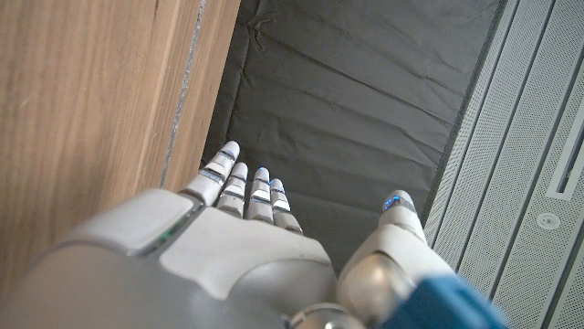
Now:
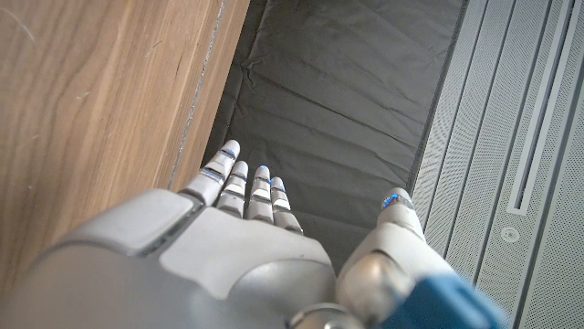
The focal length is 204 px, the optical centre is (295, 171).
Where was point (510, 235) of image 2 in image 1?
[548, 221]
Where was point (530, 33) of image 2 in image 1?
out of view
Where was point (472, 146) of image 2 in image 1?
[507, 122]
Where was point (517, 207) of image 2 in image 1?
[560, 191]
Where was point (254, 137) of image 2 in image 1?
[264, 113]
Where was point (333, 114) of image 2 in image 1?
[356, 85]
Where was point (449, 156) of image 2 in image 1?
[478, 134]
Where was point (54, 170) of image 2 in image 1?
out of view
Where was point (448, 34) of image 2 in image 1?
out of view
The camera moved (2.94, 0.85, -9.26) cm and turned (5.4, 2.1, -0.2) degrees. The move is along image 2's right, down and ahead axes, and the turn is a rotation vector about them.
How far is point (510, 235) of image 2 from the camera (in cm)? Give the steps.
Same point in image 1: (548, 221)
Lens distortion: small
Without the rotation = (548, 221) rotated by (-5.4, -2.1, 0.2) degrees = (536, 240)
Parallax in x = 536 - 510 = 26 px
Pixels from centre = 536 - 295 = 241 px
Depth = (focal length * move right - pixels from centre * move ahead) / parallax = (204 * 2.94 - 241 * (-9.26)) / 26 = (599.76 - (-2231.66)) / 26 = 2831.42 / 26 = 108.9 cm
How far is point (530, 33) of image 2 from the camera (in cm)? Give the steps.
Same point in image 1: out of view, so can't triangulate
Depth by eye: about 126.1 cm
